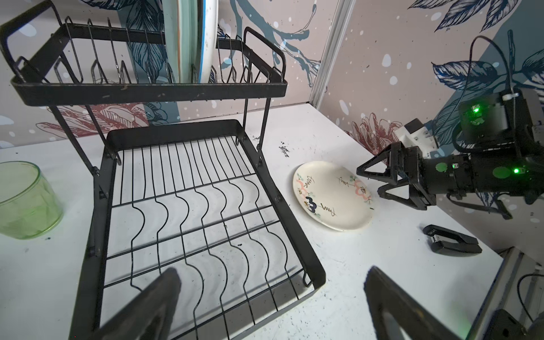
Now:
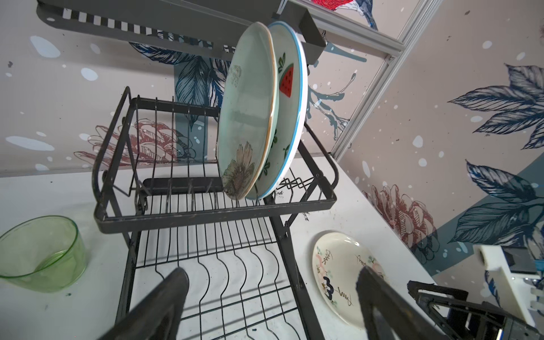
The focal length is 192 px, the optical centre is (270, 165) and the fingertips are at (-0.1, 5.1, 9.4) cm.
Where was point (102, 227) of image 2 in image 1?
[23, 92]
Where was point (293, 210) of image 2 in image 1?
[240, 91]
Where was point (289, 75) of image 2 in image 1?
out of view
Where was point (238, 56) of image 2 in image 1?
out of view
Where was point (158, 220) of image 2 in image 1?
[85, 88]
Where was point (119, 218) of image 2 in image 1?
[40, 83]
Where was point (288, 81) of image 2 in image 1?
out of view
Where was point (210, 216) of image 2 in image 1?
[145, 91]
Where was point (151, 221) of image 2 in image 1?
[77, 89]
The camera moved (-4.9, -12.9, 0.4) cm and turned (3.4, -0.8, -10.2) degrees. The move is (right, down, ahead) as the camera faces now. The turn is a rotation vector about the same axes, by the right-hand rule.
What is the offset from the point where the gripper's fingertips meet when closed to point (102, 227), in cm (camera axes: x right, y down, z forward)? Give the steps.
In image 1: (23, 92)
Lens distortion: small
With the camera's turn undone = (23, 92) rotated by (-3.4, 0.8, 10.2) degrees = (51, 66)
Parallax in y = 66 − 227 = -161 px
Pixels from centre = 66 − 165 = -99 px
Depth = (focal length × move down − pixels from centre × move ahead) ÷ parallax = (192 × (-12.9) − (-99) × 0.4) ÷ (-161) = (-2476.8 − (-39.6)) ÷ (-161) = -2437.2 ÷ (-161) = 15.1 cm
Right of the camera ≈ -13.3 cm
Down from the camera ≈ 4.6 cm
From the fingertips = (right, down, depth) − fingertips = (-13.3, 4.6, 15.1) − (-0.1, 5.1, 9.4) = (-13.2, -0.5, 5.7) cm
Would closing now pinch that exact spot? no
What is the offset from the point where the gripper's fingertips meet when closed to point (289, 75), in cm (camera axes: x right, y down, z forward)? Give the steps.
In image 1: out of view, so can't triangulate
Estimated depth ≈ 17.9 cm
Right of the camera ≈ 1.8 cm
Down from the camera ≈ -7.9 cm
From the fingertips = (right, down, depth) − fingertips = (1.8, -7.9, 17.9) − (-0.1, 5.1, 9.4) = (1.9, -13.0, 8.5) cm
Would closing now pinch that exact spot? no
